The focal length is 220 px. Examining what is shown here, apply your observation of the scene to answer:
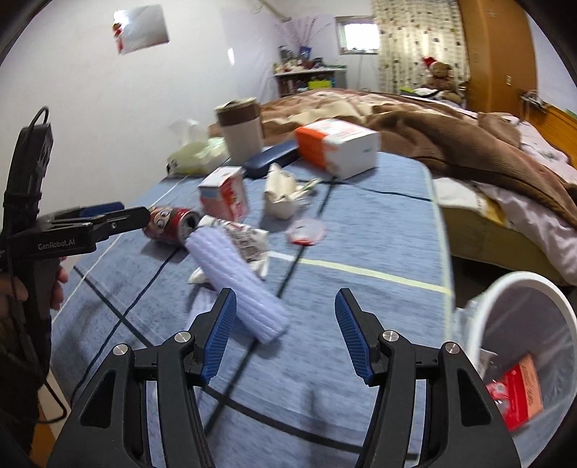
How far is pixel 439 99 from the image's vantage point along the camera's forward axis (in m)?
1.424

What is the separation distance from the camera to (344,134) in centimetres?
30.9

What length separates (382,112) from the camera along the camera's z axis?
0.792m

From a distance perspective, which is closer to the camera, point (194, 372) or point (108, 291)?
point (194, 372)

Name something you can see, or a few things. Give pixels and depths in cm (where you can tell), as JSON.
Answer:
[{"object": "can", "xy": [170, 225], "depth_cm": 25.0}, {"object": "bin", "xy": [523, 306]}, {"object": "pale lilac roll", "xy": [234, 284]}]

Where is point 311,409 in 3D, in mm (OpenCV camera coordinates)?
(20, 123, 125)

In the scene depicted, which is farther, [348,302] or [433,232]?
[433,232]

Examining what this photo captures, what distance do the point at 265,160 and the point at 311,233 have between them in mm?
201

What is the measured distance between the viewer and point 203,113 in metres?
1.449

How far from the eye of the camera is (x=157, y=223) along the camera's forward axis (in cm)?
25.7

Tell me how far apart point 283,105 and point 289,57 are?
5.632 feet

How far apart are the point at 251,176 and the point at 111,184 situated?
46.25 inches

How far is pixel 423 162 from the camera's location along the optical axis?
504mm

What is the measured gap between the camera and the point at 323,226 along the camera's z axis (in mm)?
265

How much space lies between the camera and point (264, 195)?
26.8 centimetres

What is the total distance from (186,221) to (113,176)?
1224mm

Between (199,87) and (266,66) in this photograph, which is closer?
(199,87)

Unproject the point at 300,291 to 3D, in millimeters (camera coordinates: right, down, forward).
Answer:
(16, 49, 205)
